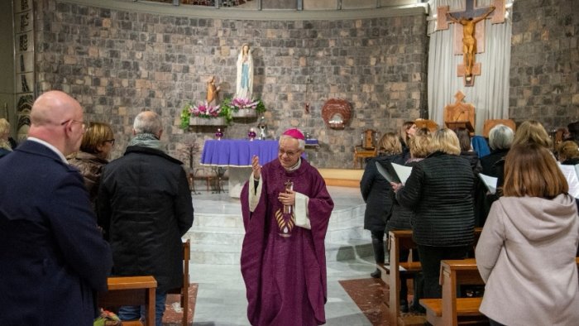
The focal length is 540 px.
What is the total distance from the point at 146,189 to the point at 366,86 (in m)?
12.6

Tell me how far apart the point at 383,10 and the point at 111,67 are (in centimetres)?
750

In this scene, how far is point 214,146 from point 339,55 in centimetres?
730

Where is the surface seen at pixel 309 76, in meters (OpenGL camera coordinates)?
(0.58, 2.47, -15.57)

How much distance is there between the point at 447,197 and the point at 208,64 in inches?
489

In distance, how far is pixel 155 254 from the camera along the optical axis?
3365mm

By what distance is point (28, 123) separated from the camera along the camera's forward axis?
12.8 meters

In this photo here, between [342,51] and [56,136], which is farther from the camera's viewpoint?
[342,51]

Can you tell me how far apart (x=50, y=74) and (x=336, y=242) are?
29.6 ft

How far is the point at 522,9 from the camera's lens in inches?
502

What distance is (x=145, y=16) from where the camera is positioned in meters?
14.6

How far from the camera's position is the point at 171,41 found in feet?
49.0

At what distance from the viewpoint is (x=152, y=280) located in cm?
292

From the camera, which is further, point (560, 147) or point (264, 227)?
point (560, 147)

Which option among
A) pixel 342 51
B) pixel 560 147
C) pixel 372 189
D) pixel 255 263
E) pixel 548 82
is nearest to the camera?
pixel 255 263

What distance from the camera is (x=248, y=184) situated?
3.63 meters

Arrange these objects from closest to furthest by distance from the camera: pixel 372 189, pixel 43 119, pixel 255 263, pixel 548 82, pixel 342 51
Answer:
1. pixel 43 119
2. pixel 255 263
3. pixel 372 189
4. pixel 548 82
5. pixel 342 51

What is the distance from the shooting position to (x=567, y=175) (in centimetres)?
389

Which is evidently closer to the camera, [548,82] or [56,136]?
[56,136]

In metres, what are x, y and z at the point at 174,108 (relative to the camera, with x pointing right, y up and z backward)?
(-3.17, 1.49, -14.95)

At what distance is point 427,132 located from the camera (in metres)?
4.55

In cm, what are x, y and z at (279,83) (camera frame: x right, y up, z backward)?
(-27, 228, -1558)

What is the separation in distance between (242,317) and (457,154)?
2371 millimetres
